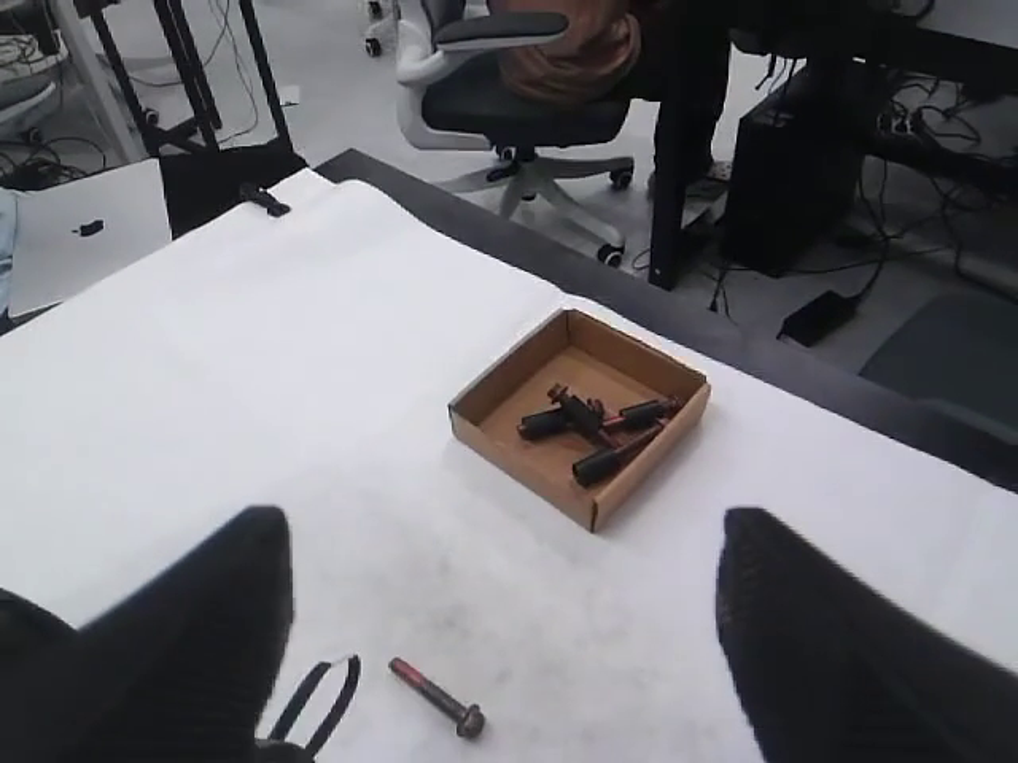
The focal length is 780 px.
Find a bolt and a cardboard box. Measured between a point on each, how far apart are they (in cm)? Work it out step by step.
Bolt: at (468, 719), depth: about 47.5 cm
Cardboard box: at (575, 350), depth: about 70.9 cm
Offset in the image plane: about 23.6 cm
Depth offset = 70.9 - 47.5 = 23.4 cm
Straight-line distance = sqrt(offset in the image plane^2 + depth offset^2) = sqrt(23.6^2 + 23.4^2) = 33.2 cm
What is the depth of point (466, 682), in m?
0.504
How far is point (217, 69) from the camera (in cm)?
281.1
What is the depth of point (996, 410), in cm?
101.3
